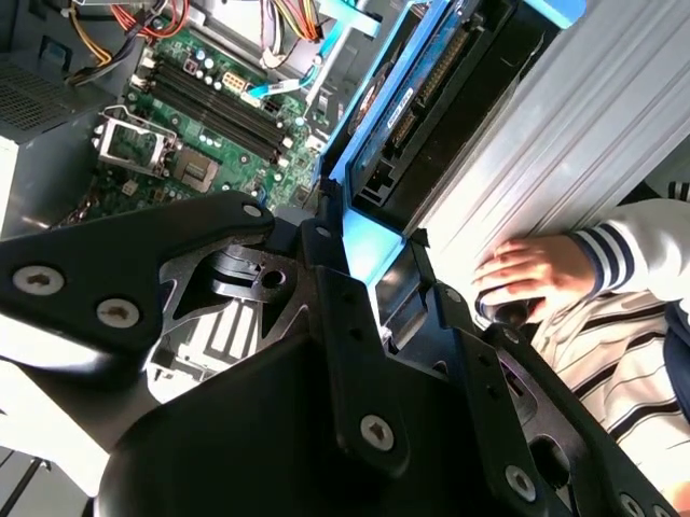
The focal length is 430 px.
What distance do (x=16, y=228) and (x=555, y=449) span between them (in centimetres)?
40.9

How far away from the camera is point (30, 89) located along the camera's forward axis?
1.142 ft

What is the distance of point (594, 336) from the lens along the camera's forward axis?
2.366 feet

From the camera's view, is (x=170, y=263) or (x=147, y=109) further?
(x=147, y=109)

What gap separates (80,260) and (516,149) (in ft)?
1.50

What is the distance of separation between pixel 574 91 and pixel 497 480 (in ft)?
1.49

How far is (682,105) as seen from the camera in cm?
42.3

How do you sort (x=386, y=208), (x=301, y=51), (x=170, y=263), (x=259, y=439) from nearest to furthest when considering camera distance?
(x=259, y=439) → (x=170, y=263) → (x=386, y=208) → (x=301, y=51)

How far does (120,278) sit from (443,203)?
1.459 ft

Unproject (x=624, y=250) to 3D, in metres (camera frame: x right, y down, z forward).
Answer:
(0.315, -0.007, 0.472)

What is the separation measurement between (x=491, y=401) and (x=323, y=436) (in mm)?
37

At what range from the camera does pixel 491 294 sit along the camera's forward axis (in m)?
0.51

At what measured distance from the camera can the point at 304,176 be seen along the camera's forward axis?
44.9 cm

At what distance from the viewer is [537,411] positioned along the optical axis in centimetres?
10.4

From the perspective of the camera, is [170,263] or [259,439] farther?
[170,263]

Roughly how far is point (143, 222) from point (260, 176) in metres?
0.38

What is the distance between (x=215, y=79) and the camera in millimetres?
396

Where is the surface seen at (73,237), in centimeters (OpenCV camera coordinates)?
(-4.7, -0.3, 7.4)

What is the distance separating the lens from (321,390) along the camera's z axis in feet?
0.23

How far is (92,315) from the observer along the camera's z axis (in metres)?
0.06

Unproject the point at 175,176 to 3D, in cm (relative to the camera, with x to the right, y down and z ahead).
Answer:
(-17.7, -8.5, 44.8)

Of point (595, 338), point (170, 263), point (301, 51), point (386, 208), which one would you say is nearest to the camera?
point (170, 263)

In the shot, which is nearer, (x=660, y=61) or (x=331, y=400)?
(x=331, y=400)
